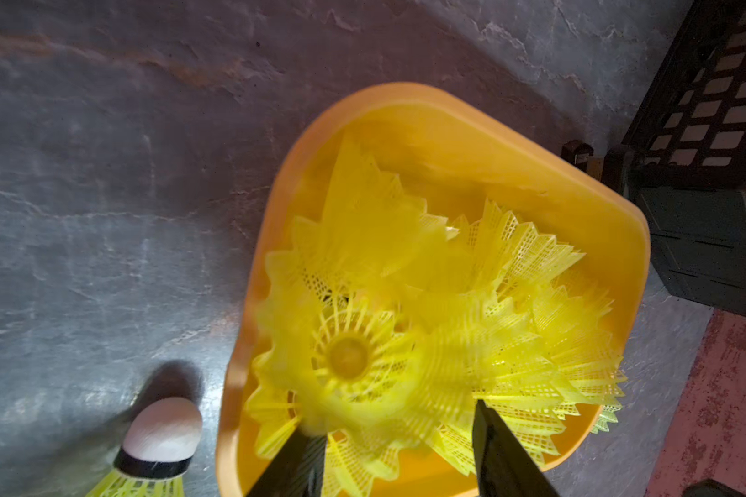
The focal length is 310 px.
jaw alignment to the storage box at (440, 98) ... Right: 0.01 m, then up: 0.08 m.
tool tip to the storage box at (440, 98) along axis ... 0.05 m.
